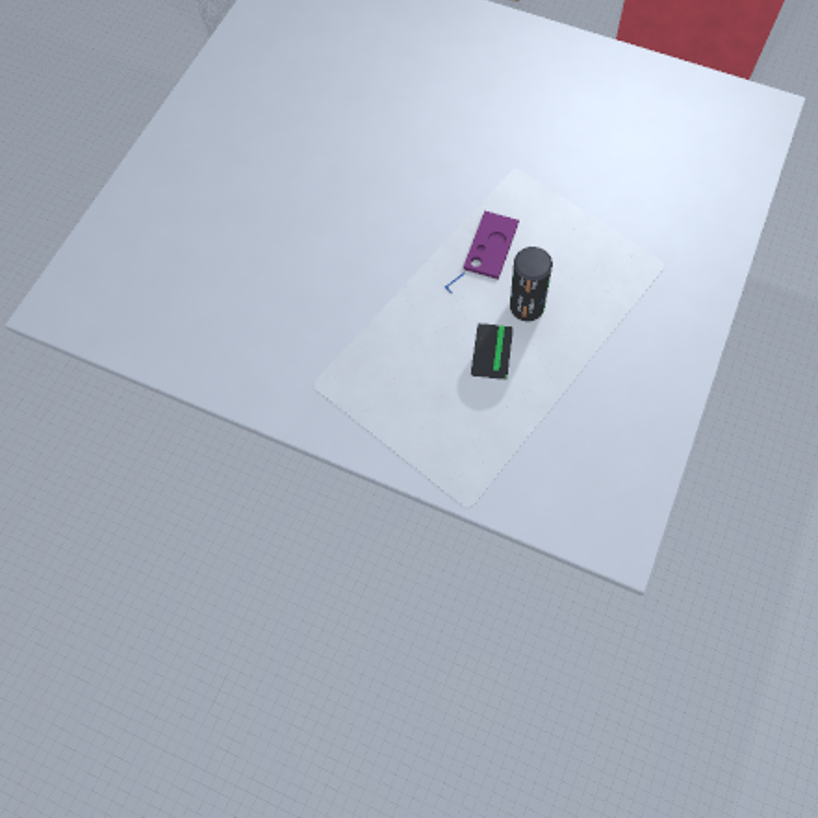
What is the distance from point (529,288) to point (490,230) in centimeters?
18.9 centimetres
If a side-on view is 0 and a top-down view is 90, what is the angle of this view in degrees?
70°
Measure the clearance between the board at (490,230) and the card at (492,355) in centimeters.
7.7 centimetres
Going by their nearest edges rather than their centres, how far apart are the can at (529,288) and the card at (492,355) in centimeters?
1.5 centimetres
